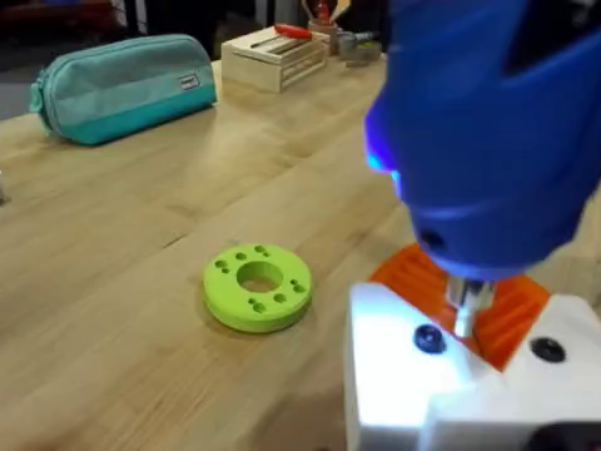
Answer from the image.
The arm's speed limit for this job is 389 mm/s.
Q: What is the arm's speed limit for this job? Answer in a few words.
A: 389 mm/s
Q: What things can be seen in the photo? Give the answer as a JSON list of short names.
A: ["green ring with holes", "teal pouch", "wooden box", "wooden table", "blue gripper part", "white gripper part", "orange ridged gripper part"]
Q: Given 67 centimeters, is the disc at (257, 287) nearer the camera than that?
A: Yep
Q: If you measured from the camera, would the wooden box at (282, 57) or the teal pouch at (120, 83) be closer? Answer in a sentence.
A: It's the teal pouch.
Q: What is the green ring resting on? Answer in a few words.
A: On the wooden table.
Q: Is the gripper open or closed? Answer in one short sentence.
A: It isn't clear from this view whether the gripper is open or closed.
